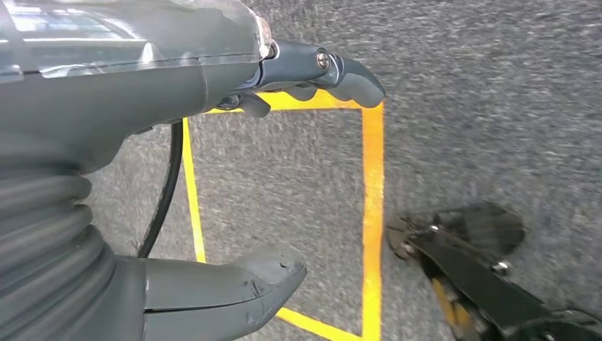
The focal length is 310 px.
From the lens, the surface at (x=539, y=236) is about 52 cm away.
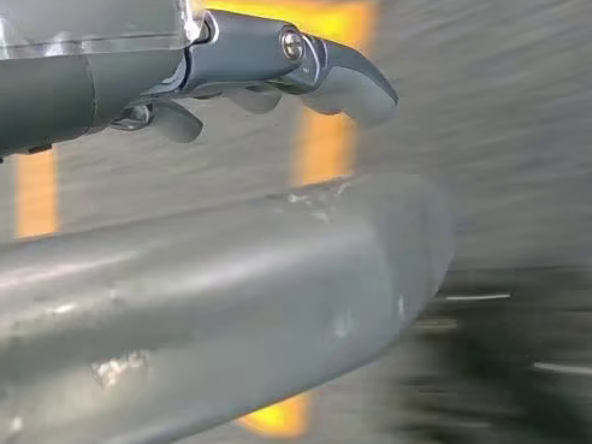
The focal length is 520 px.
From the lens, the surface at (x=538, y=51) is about 57 cm away.
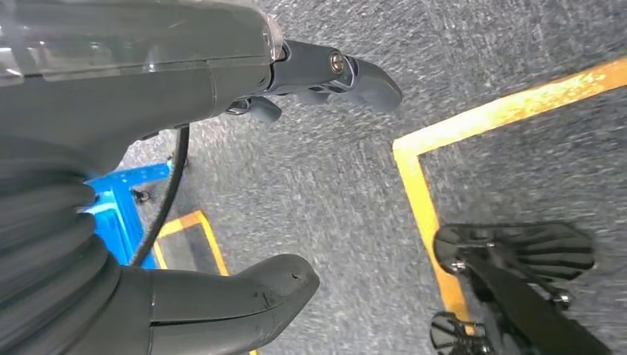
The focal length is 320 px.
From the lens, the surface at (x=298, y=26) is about 70 cm away.
